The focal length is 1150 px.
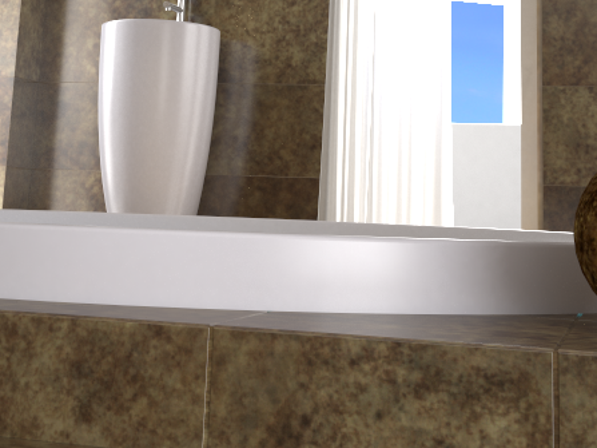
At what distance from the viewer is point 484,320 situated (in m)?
1.37

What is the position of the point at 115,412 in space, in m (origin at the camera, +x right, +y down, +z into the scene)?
(-0.18, 0.18, 1.22)

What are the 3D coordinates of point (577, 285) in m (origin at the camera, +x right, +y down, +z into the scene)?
(0.35, 0.07, 1.52)

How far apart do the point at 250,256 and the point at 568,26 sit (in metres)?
3.12

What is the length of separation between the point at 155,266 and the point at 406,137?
305 cm

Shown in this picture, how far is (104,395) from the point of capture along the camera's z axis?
123 centimetres

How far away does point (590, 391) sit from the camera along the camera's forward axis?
109 cm

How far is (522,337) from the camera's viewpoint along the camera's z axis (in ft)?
3.91

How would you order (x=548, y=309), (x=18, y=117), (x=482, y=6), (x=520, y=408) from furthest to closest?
(x=482, y=6), (x=18, y=117), (x=548, y=309), (x=520, y=408)

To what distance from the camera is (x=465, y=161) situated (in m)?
6.90

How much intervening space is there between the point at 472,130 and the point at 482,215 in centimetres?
50

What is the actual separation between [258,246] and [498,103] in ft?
63.7

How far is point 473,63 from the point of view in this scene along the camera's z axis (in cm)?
2019

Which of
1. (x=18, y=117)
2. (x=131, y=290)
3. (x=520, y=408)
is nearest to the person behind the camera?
(x=520, y=408)

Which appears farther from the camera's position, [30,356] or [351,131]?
[351,131]

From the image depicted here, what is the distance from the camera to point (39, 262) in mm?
1390

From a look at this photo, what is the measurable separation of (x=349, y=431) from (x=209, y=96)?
329 centimetres

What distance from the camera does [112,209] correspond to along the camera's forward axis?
14.2 feet

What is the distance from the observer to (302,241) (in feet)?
4.53

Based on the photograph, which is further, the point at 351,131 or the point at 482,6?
the point at 482,6

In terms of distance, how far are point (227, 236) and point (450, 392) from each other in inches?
14.1

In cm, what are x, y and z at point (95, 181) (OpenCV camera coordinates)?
(-82, -18, 475)

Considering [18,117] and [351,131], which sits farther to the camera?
[18,117]
